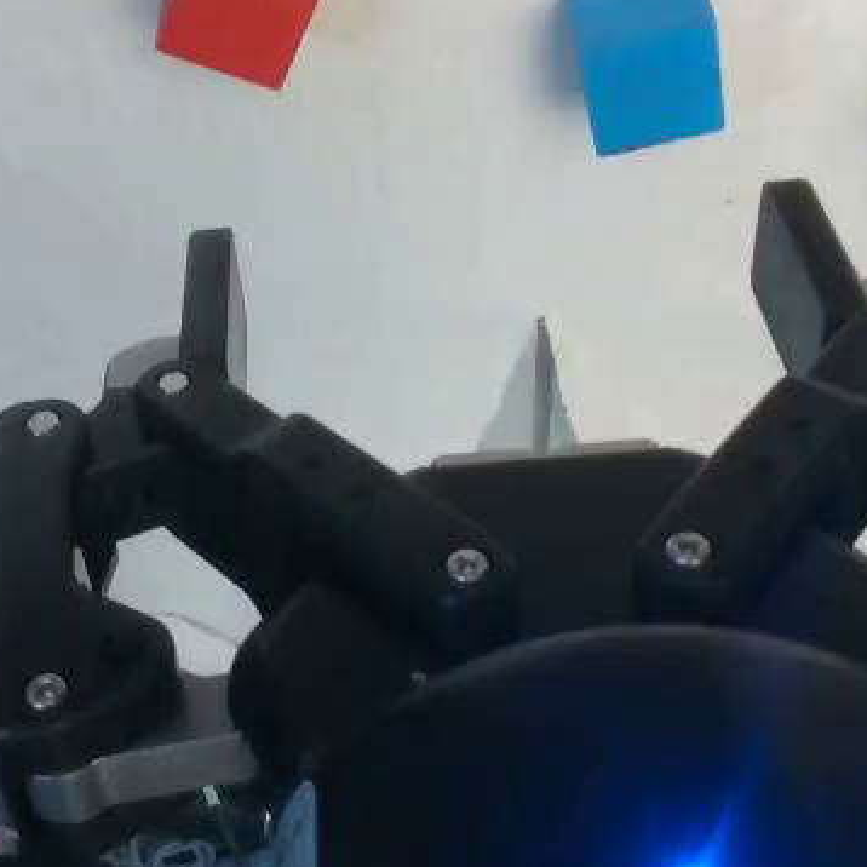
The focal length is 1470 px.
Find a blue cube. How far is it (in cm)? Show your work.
Pixel: (642, 23)
Edges: (583, 68), (718, 39)
Apparent span = √((718 - 583)² + (68 - 39)²) = 138 px
True span ≈ 4.8 cm
Depth = focal length × true span / apparent span = 1470 × 4.8 / 138 = 51.1 cm
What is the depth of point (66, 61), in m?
0.602
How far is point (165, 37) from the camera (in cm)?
53.6
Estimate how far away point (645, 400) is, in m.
0.733
